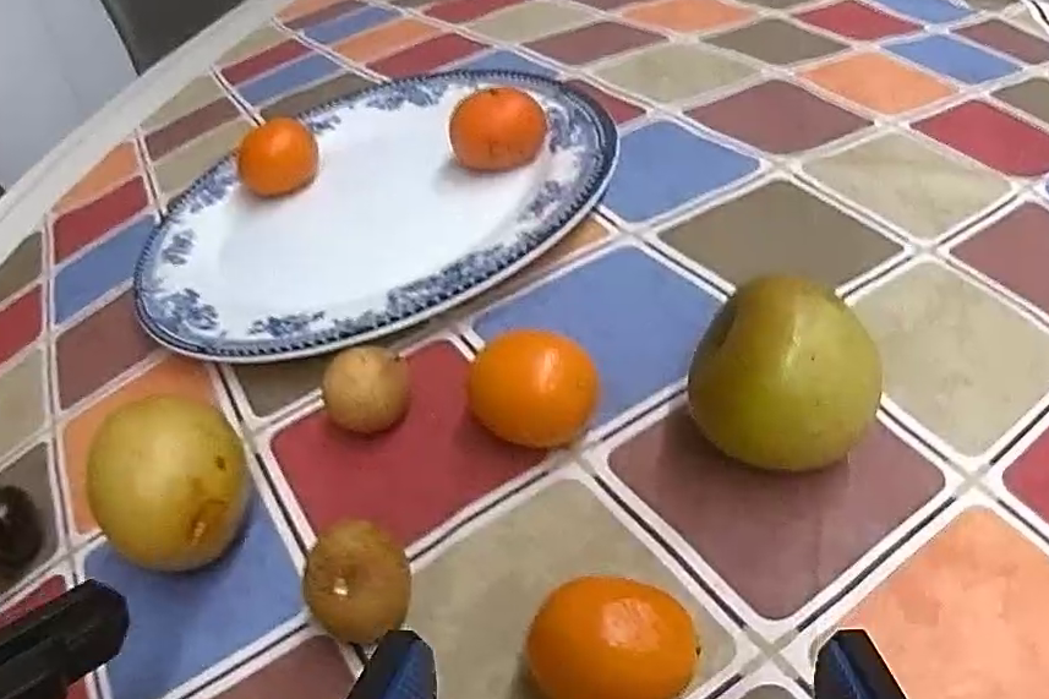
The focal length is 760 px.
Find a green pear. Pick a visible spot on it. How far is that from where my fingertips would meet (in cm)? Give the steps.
Where the fingertips would meet: pixel (631, 649), depth: about 12.9 cm
Green pear: pixel (786, 378), depth: about 16.8 cm
Ahead = object depth - fingertip depth = 16.8 - 12.9 = 3.9 cm
Right of the fingertips: about 3.5 cm
Down from the fingertips: about -5.1 cm
Straight-line distance = sqrt(ahead^2 + right^2 + down^2) = sqrt(3.9^2 + 3.5^2 + (-5.1)^2) = 7.3 cm
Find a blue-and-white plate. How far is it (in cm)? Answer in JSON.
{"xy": [392, 235], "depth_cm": 28.4}
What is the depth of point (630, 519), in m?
0.192
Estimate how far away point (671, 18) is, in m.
0.430
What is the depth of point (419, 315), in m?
0.231
